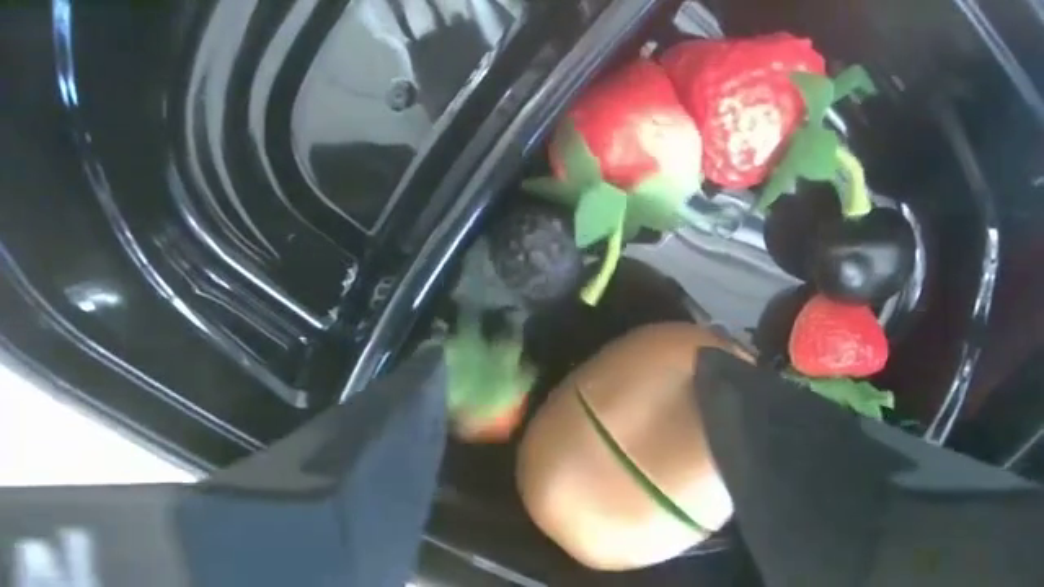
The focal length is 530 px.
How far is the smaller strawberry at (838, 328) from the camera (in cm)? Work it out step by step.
Actual size ≈ 1.9 cm
Edge pixels: (838, 302), (838, 375)
Size in pixels = 375 − 302 = 73 px
Distance = focal length × actual size / size in pixels = 530 × 1.9 / 73 = 13.8 cm
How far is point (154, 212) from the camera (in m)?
0.115
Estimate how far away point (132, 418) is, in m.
0.099
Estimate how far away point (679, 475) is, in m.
0.110
